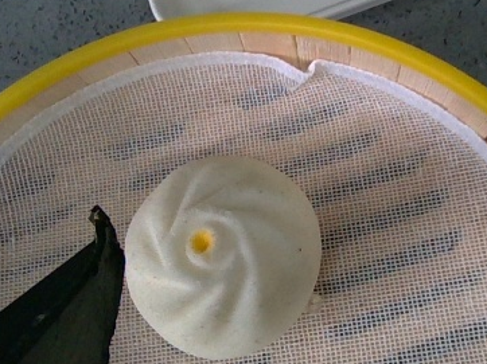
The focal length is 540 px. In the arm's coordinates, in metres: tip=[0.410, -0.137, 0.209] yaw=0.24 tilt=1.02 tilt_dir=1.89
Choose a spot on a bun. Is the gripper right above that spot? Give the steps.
Bun: pixel (221, 259)
Spot straight below the gripper: (343, 317)
Error right in the image ≈ -0.031 m
Error up in the image ≈ 0.009 m
Image right, in the arm's axes = (cos(yaw), sin(yaw)) = (cos(0.24), sin(0.24)) = (0.971, 0.238)
Image up, in the arm's axes = (-sin(yaw), cos(yaw)) = (-0.238, 0.971)
Move = error right × image right + error up × image up = -0.031 × (0.971, 0.238) + 0.009 × (-0.238, 0.971) = (-0.032, 0.001) m
Target = tip + move = (0.410, -0.137) + (-0.032, 0.001) = (0.378, -0.136) m
Distance to move = √((-0.032)² + 0.001²) = 0.032 m
Lined up (within 0.02 m)? 0.032 ≥ 0.02, so no
